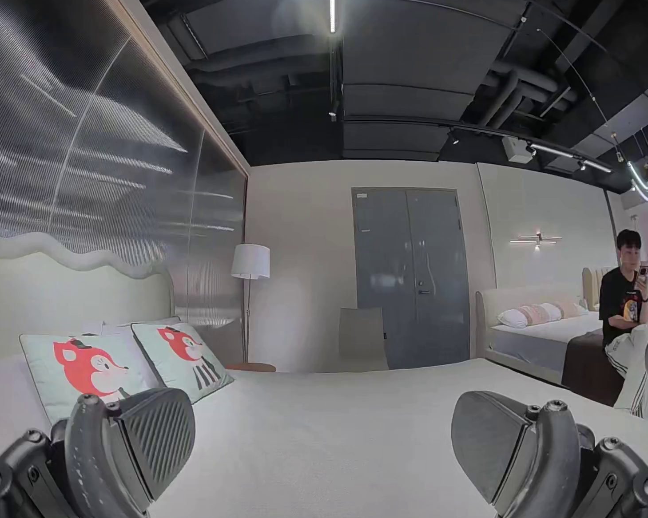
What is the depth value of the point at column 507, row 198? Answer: I'd estimate 300 cm.
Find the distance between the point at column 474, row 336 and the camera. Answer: The camera is 273 cm from the point at column 474, row 336.
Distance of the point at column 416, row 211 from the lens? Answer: It's roughly 306 cm from the lens.
